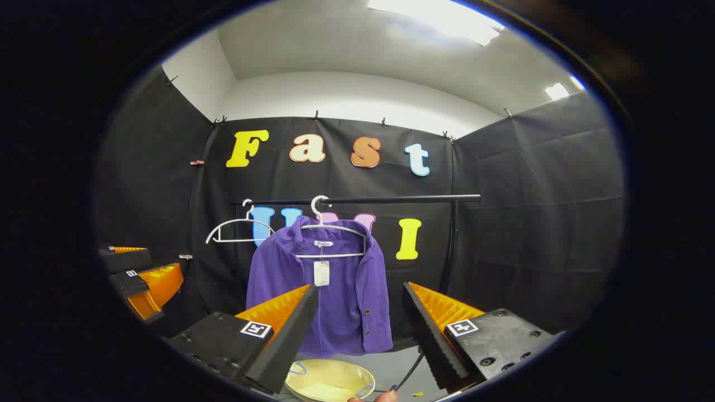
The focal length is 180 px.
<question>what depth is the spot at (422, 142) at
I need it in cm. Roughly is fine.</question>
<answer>around 120 centimeters</answer>
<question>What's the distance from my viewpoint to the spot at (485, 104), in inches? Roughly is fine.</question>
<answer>around 62 inches</answer>
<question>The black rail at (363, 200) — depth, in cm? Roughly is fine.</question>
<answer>around 44 centimeters</answer>
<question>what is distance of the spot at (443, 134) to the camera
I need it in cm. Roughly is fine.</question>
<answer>around 128 centimeters</answer>
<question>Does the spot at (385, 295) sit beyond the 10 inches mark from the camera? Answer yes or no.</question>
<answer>yes</answer>
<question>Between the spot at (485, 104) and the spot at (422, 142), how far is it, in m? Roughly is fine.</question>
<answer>around 1.64 meters</answer>
